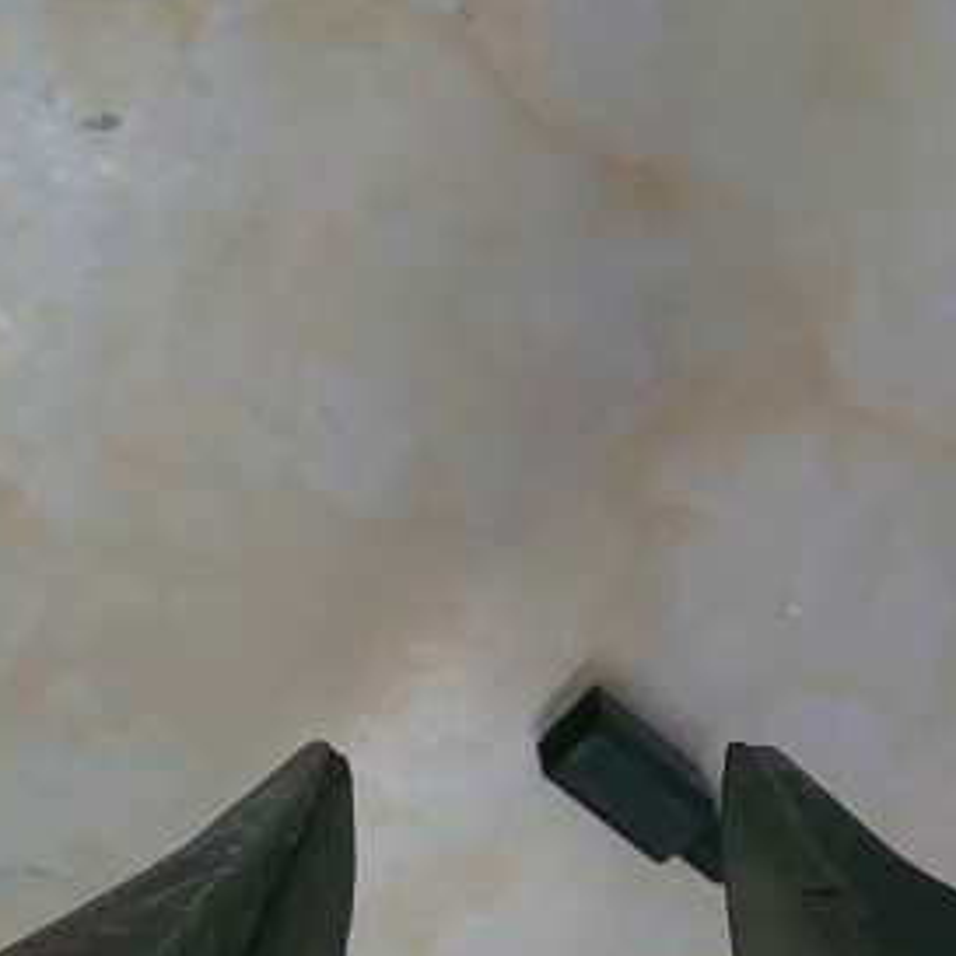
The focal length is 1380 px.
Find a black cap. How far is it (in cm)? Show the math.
Location: (632, 772)
Edges: (614, 827), (674, 749)
Size in the image = sqrt((674 - 614)^2 + (827 - 749)^2) = 98 px
Actual size ≈ 1.4 cm
Distance from the camera = focal length * actual size / size in the image = 1380 * 1.4 / 98 = 19.7 cm
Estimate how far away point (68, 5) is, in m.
0.163
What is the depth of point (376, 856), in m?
0.207
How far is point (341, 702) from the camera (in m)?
0.198
